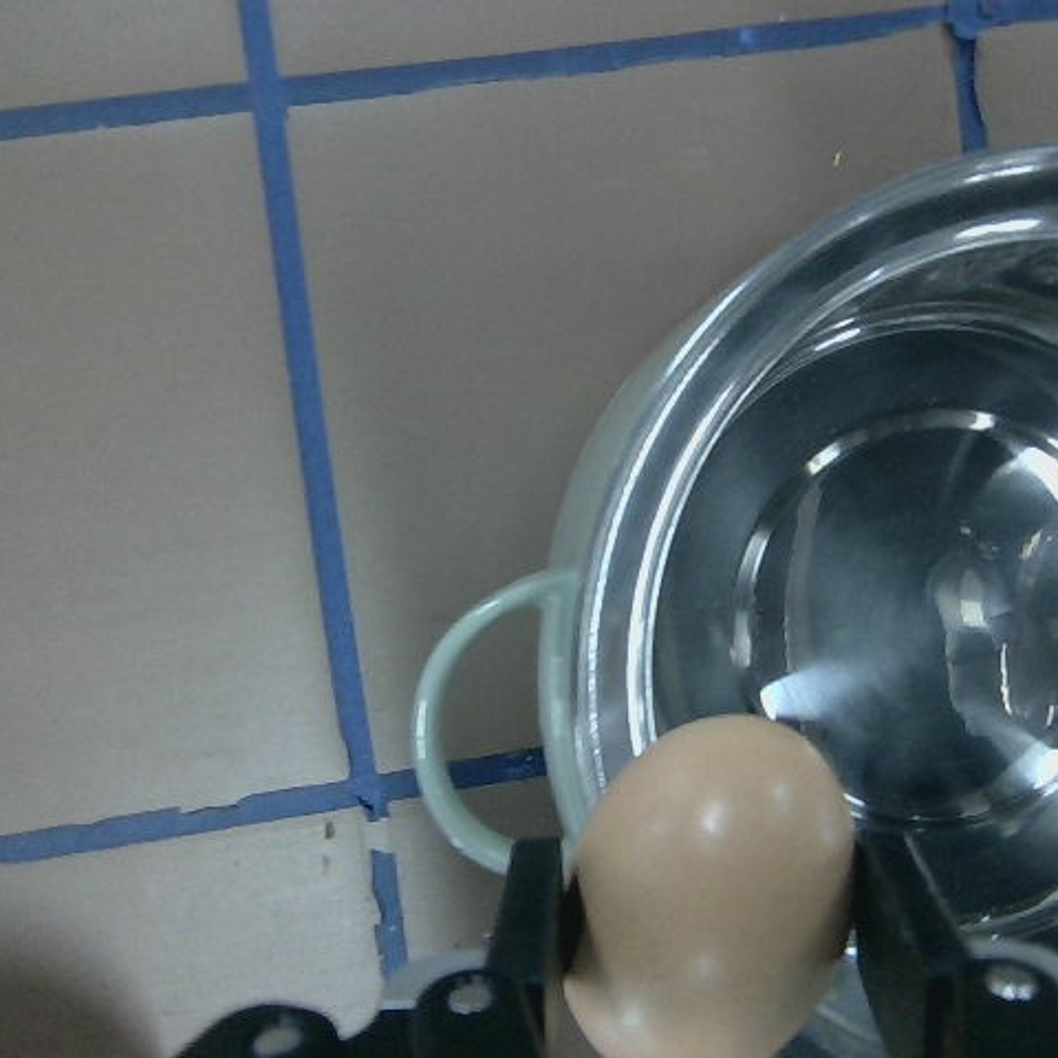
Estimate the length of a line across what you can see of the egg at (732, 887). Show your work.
True size: about 3.9 cm
Edge pixels: (578, 887), (849, 887)
Size in pixels = 849 - 578 = 271 px
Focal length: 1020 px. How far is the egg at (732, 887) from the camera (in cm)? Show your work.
Depth = focal length * true size / size in pixels = 1020 * 3.9 / 271 = 14.7 cm
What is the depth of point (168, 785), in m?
0.347
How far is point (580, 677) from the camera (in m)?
0.227
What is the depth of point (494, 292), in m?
0.352
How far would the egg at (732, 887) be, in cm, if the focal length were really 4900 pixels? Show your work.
Depth = focal length * true size / size in pixels = 4900 * 3.9 / 271 = 70.5 cm
